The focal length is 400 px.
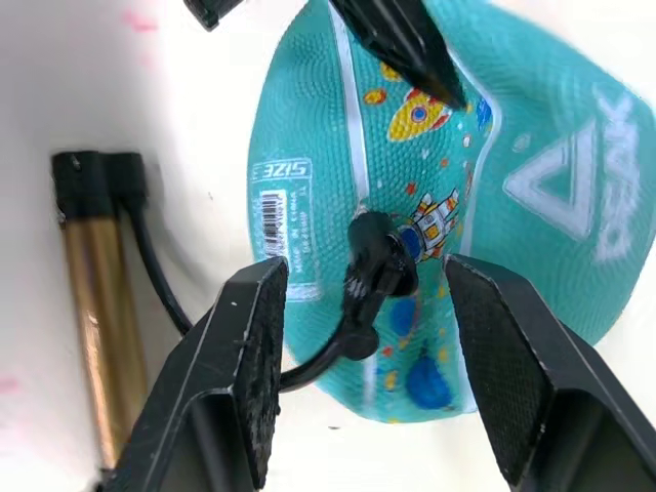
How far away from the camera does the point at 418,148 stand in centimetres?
14.8

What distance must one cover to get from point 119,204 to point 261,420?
7.63 inches

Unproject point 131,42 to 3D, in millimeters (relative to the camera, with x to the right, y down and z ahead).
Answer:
(-123, -125, 248)

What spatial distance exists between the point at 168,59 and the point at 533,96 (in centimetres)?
21.9

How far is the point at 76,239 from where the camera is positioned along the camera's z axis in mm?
207

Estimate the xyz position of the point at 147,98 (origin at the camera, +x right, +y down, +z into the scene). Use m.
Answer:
(-0.112, -0.088, 0.246)

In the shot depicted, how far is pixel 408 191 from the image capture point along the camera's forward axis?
15.0cm

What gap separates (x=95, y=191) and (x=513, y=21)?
0.682ft

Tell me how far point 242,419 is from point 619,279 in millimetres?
120

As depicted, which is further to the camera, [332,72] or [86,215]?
[86,215]

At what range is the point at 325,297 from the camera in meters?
0.161

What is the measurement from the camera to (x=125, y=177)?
223 mm

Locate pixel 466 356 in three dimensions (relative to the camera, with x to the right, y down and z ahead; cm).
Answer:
(3.2, 2.6, 9.2)

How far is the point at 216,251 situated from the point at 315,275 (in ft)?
0.339

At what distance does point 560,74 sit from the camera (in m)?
0.117

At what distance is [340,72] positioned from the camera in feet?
0.512

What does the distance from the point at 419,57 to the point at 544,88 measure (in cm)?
4.0

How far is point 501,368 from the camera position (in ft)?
0.232

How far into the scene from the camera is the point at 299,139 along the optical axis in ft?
0.534

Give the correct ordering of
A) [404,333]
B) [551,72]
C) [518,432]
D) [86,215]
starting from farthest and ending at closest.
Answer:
[86,215], [404,333], [551,72], [518,432]

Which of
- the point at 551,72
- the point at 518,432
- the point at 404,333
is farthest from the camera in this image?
the point at 404,333

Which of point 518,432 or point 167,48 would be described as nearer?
point 518,432

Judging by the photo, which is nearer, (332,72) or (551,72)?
(551,72)
